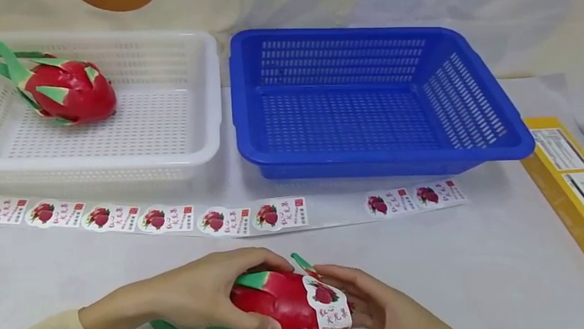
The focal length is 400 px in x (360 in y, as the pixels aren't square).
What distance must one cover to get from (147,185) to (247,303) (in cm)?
23.2

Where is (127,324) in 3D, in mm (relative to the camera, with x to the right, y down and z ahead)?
(-134, 146, 326)

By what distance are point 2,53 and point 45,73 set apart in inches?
2.92

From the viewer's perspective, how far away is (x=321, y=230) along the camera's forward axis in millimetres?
526

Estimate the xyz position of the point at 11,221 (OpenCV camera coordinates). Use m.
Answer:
(-0.346, 0.080, 0.463)

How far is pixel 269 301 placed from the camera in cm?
37.2

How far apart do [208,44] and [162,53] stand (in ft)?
0.272

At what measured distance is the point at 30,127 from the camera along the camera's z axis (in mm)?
546

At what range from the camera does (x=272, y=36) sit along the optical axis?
59.5 cm

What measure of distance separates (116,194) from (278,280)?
256 mm

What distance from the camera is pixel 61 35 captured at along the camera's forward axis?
540 mm

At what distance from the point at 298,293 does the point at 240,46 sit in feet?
1.221

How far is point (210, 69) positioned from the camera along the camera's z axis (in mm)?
530

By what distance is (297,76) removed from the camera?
65.3 centimetres

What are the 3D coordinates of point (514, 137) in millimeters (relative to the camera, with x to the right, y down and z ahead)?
(257, -37, 518)

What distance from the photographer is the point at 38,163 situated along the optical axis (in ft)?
1.610

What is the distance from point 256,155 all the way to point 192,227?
14.4cm

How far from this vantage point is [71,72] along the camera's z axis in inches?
19.65
